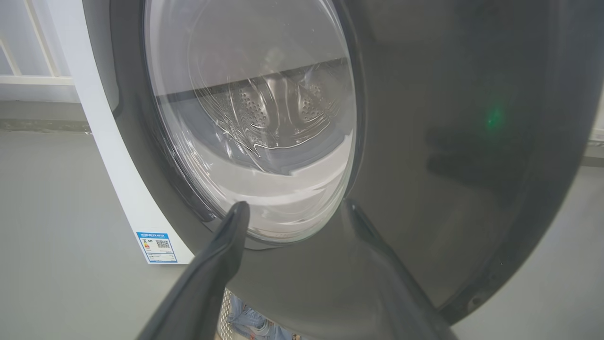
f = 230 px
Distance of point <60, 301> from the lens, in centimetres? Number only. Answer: 47.1
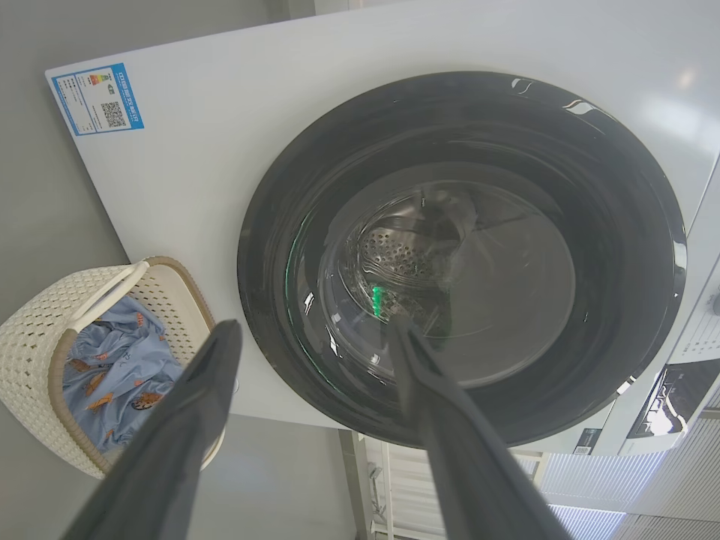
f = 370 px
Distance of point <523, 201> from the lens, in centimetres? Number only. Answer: 38.3
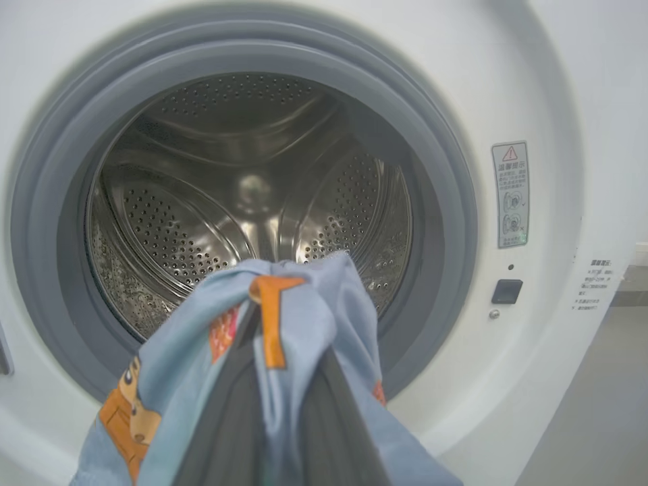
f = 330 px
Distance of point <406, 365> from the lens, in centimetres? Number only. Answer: 28.8
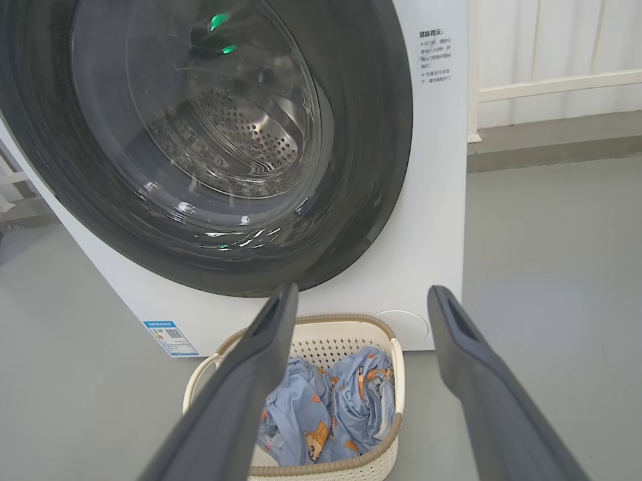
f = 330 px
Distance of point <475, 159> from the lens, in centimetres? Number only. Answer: 103.5
